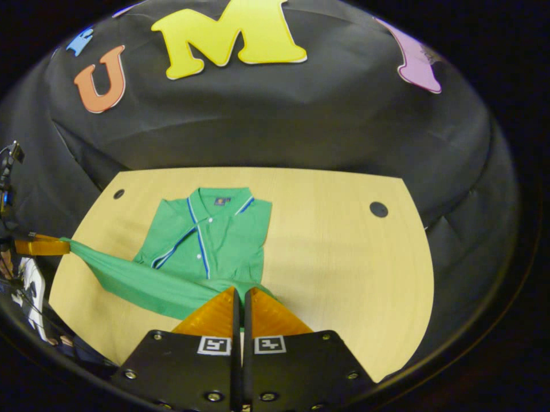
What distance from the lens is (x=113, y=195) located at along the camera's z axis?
497mm

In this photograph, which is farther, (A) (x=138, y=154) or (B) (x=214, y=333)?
(A) (x=138, y=154)

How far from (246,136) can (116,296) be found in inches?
22.85

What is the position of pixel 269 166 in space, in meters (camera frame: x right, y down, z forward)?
(-0.014, -0.138, 0.564)

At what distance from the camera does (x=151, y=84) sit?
1.036ft

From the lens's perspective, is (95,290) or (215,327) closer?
(215,327)

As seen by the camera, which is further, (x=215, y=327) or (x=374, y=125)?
(x=374, y=125)

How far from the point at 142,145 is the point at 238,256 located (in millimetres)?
545

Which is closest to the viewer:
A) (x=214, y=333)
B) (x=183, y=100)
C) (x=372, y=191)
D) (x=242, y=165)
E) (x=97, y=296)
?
(x=214, y=333)

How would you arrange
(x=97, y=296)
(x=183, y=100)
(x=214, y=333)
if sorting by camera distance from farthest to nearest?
(x=183, y=100), (x=97, y=296), (x=214, y=333)

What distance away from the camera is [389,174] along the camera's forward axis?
51.8 centimetres

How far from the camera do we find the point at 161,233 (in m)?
0.384

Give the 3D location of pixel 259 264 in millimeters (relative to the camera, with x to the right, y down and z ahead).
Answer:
(-26, 128, 339)

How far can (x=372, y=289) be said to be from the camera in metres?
0.295

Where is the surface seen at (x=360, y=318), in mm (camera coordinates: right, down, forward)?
(172, 228, 254)

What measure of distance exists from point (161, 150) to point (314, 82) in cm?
53.1

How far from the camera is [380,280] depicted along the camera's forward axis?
0.305 m

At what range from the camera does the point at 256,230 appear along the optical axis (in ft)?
1.303

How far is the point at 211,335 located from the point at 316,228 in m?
0.358

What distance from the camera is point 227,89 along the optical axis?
35.4 cm

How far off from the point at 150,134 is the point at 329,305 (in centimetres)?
70.8

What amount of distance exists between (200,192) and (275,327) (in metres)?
0.470

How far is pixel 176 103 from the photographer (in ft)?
1.249
